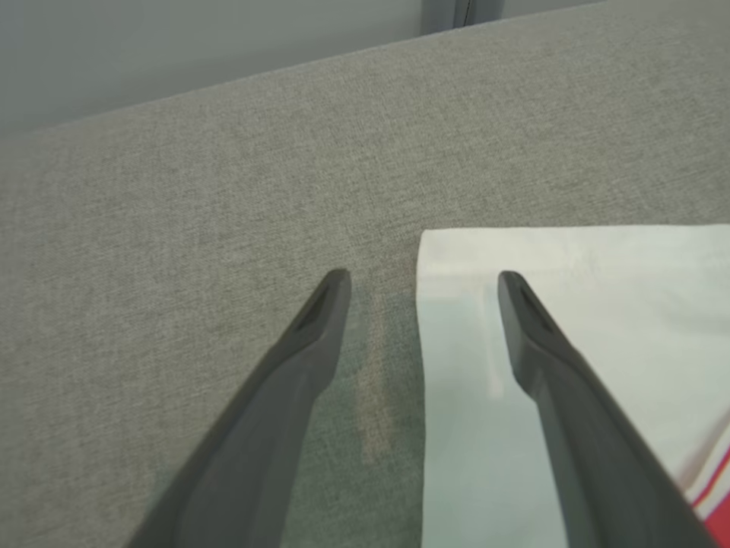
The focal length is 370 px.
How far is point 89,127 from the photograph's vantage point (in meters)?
0.173

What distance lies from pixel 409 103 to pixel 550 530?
0.166 m

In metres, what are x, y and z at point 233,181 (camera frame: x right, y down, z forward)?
(-0.051, -0.037, 0.152)

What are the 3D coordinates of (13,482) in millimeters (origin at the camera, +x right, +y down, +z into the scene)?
(-112, 67, 127)

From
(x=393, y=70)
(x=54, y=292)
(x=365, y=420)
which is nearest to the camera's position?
(x=365, y=420)

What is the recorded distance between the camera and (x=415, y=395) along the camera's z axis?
121 mm

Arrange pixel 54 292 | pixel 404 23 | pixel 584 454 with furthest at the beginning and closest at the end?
pixel 404 23
pixel 54 292
pixel 584 454

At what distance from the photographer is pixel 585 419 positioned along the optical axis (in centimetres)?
6.1

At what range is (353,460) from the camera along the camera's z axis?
0.118 metres

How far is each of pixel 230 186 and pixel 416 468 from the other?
12.2 centimetres

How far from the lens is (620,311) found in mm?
122

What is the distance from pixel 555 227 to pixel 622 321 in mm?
41

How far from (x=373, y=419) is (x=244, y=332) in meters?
0.053

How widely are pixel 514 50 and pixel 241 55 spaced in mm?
384

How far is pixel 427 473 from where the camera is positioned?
115mm

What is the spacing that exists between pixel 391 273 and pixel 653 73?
0.160m

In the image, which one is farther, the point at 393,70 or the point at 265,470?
the point at 393,70

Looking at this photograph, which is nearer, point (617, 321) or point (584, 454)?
point (584, 454)

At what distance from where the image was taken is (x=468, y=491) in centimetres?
11.3

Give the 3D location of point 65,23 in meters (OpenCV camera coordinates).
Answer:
(-0.294, -0.244, 0.372)

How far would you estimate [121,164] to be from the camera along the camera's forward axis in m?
0.161

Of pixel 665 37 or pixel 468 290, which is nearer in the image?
pixel 468 290

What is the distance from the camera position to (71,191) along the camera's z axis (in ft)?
0.521
